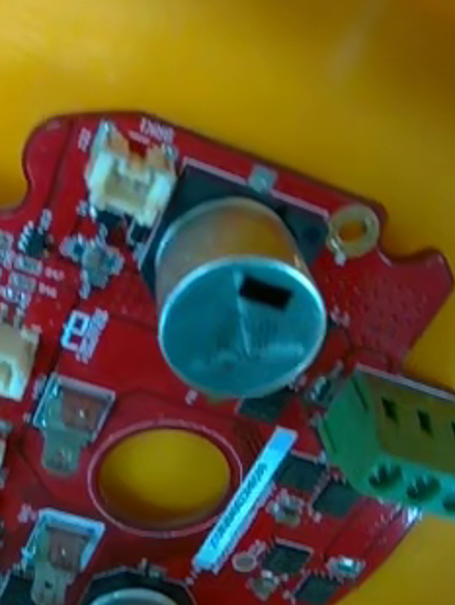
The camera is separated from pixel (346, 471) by 93 mm.
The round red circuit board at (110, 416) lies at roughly 98 mm from the camera.
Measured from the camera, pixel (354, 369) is 99 mm away.
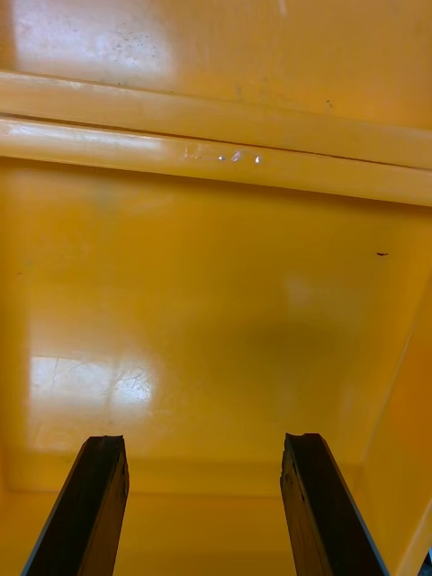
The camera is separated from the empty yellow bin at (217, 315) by 239 mm.
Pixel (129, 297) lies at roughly 230 mm from the camera.
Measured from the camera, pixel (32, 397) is 251 mm away.
